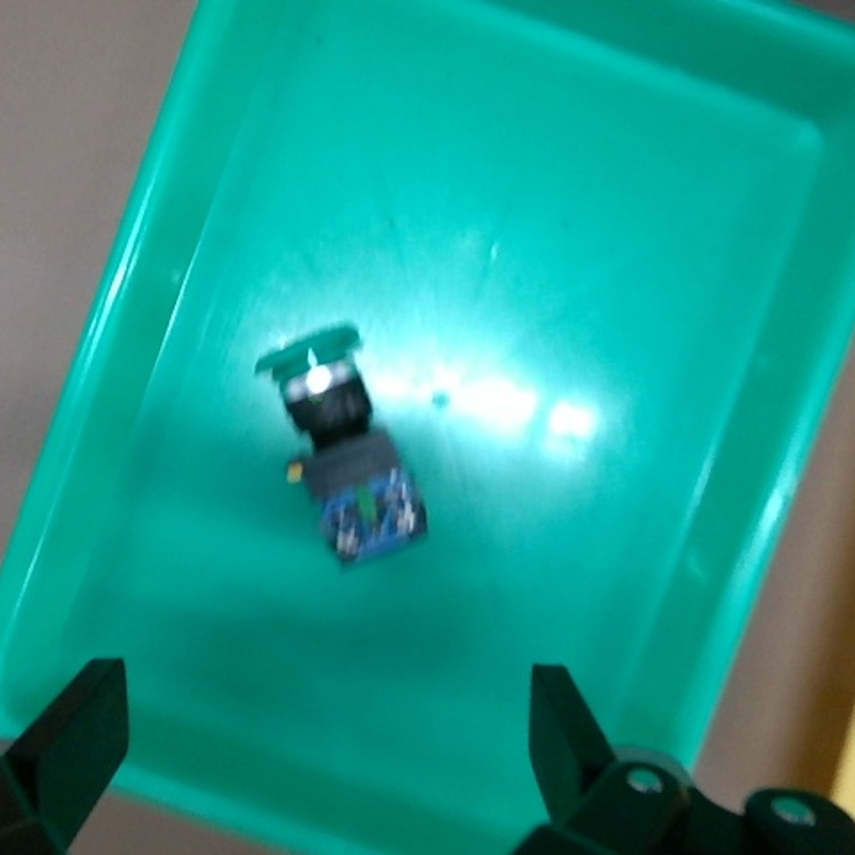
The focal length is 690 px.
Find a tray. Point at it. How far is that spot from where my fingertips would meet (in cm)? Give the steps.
Where the fingertips would meet: at (335, 681), depth ≈ 16.4 cm
Tray: at (697, 588), depth ≈ 25.1 cm
Forward = object depth - fingertip depth = 25.1 - 16.4 = 8.7 cm
Right of the fingertips ≈ 12.7 cm
Down from the fingertips ≈ -0.2 cm
Straight-line distance = √(forward² + right² + down²) = √(8.7² + 12.7² + (-0.2)²) = 15.4 cm
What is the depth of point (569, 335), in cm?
25.8
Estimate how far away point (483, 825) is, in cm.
26.0
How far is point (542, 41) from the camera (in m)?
0.256
